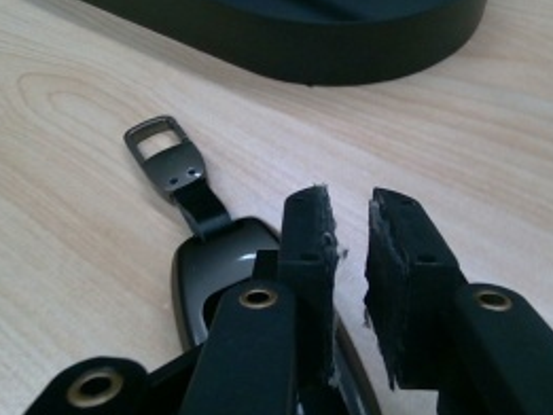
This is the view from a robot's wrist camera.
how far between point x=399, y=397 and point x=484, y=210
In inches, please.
2.8 in.

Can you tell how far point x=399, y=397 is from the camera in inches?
4.8 in.

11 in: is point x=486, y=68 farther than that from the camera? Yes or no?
No.

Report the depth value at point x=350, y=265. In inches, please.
5.7 in.

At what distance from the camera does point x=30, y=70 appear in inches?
8.5 in.

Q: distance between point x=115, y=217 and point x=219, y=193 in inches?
1.4 in.

